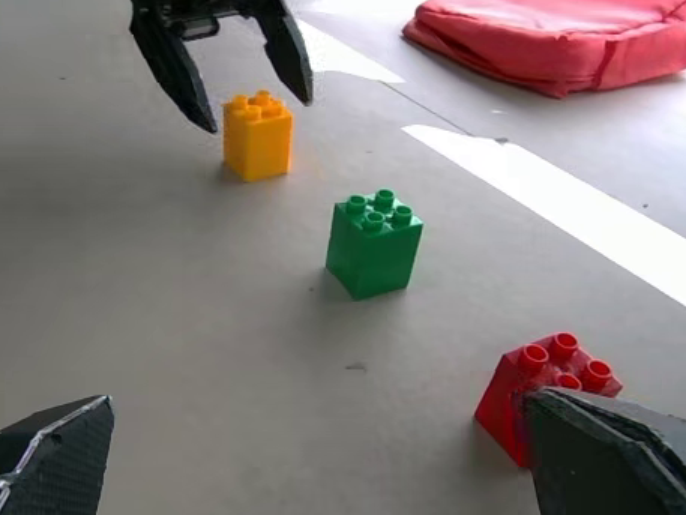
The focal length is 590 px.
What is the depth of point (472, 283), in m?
0.297
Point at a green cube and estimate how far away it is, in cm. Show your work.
Location: (376, 230)
Opposite edges: (366, 297), (382, 189)
Apparent size = sqrt((382 - 366)^2 + (297 - 189)^2) = 109 px
Actual size ≈ 5.2 cm
Distance = focal length * actual size / apparent size = 590 * 5.2 / 109 = 28.1 cm
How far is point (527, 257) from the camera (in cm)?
31.3
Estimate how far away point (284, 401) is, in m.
0.237
